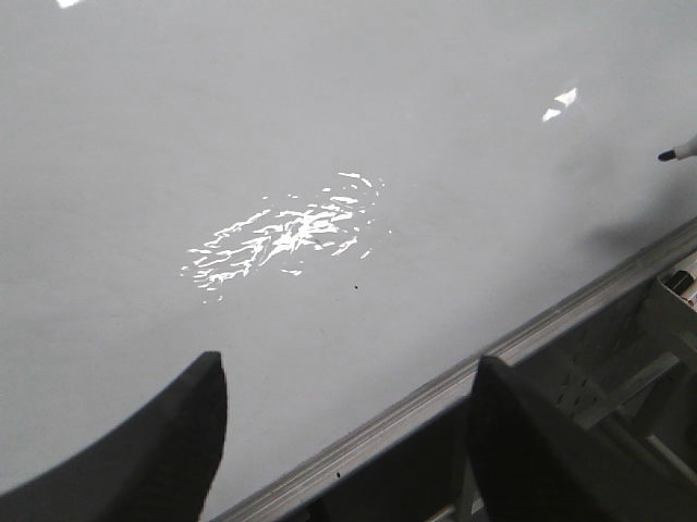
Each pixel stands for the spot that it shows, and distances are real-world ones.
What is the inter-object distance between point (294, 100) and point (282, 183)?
0.04m

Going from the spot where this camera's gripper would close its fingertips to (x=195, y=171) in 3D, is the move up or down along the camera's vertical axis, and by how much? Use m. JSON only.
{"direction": "up", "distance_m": 0.067}

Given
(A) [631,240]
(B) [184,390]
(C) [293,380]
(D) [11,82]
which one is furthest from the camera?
(A) [631,240]

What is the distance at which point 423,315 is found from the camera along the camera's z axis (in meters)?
0.31

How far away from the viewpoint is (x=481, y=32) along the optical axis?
12.69 inches

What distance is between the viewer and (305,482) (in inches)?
11.03

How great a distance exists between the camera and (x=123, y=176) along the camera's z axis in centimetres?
25.3

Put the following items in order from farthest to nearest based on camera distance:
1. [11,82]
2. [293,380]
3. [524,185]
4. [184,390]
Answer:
[524,185] → [293,380] → [11,82] → [184,390]

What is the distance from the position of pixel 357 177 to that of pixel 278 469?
16.0cm

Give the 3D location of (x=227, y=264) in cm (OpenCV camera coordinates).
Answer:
(-6.2, 1.3, 27.0)

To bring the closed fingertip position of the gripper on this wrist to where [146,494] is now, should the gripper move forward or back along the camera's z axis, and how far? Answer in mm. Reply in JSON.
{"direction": "back", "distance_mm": 45}

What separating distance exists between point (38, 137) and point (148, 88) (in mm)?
53

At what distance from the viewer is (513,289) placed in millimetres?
332

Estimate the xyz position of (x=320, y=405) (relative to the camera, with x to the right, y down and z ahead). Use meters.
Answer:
(-0.015, 0.089, 0.289)

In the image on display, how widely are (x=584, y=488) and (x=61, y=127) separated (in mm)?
251

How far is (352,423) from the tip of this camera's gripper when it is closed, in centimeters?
19.2

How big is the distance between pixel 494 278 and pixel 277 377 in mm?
143

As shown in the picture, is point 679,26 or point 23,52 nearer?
point 23,52

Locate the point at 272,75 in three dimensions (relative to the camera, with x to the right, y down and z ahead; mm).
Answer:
(-39, -85, 278)

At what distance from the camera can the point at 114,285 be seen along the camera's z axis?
24.9 cm

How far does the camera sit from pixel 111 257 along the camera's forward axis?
0.818 ft

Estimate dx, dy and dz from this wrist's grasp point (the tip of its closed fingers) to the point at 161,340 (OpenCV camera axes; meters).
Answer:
(-0.089, 0.015, 0.141)

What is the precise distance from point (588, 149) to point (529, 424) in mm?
308

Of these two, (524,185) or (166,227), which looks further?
(524,185)

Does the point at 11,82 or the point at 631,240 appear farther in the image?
the point at 631,240

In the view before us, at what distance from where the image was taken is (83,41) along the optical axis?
0.812ft

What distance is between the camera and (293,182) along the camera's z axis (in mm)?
282
